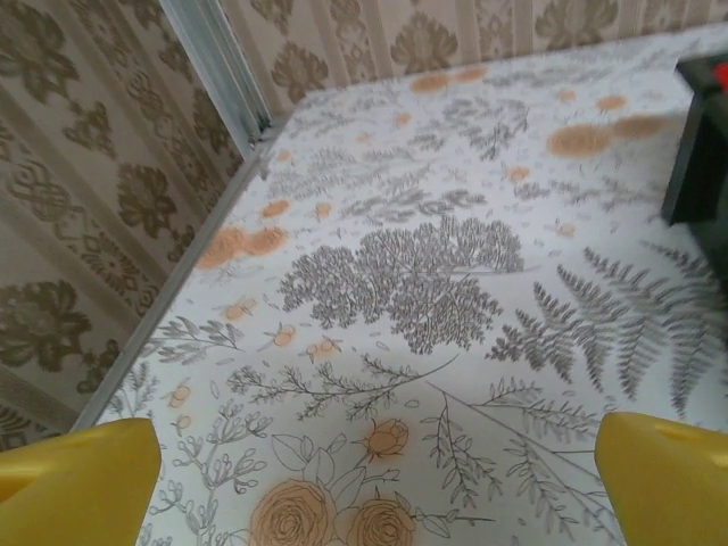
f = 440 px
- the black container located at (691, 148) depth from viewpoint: 21 centimetres.
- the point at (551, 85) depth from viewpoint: 38 centimetres.
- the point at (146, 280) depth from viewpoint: 40 centimetres.
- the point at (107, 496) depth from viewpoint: 8 centimetres.
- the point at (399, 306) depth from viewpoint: 26 centimetres.
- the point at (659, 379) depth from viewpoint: 19 centimetres.
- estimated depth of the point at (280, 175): 40 centimetres.
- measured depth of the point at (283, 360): 26 centimetres.
